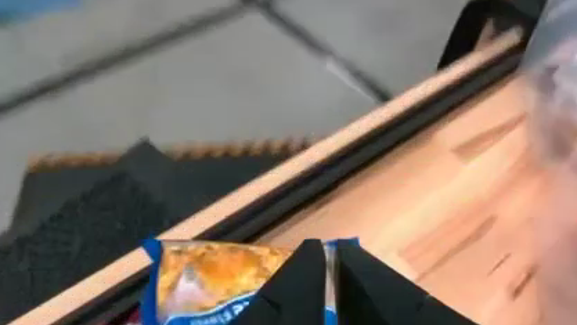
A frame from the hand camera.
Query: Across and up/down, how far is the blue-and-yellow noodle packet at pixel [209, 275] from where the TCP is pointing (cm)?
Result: 5.9 cm to the left and 9.5 cm down
